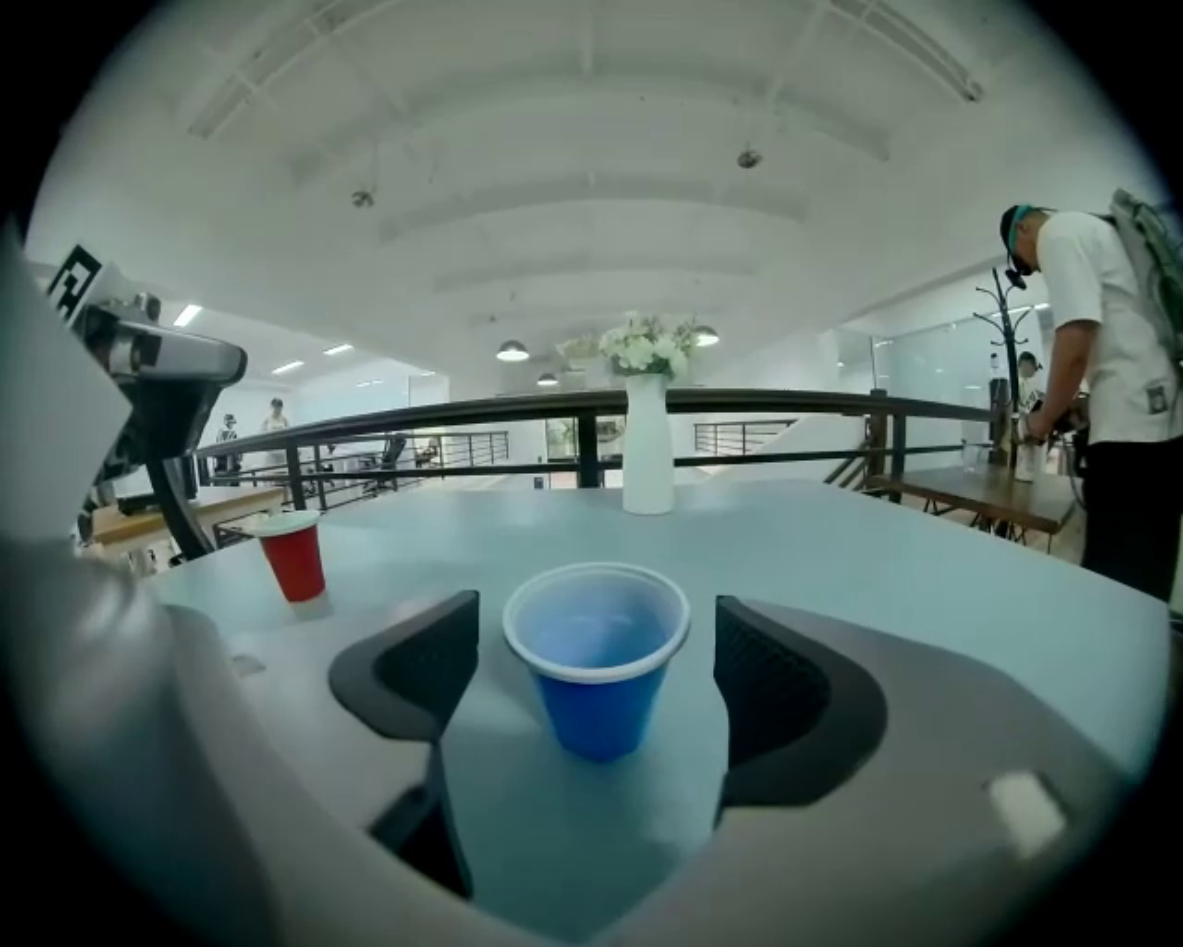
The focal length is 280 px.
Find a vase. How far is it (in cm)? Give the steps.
Position in the image: (647, 431)
Endpoints: (625, 443), (671, 443)
Apparent size = 671 − 625 = 46 px
True size ≈ 8.1 cm
Depth = focal length × true size ÷ apparent size = 280 × 8.1 ÷ 46 = 49.3 cm
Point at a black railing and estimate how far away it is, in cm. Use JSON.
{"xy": [585, 405], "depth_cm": 86.9}
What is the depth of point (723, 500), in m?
0.556
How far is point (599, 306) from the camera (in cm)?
501.1
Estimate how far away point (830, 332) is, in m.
2.806
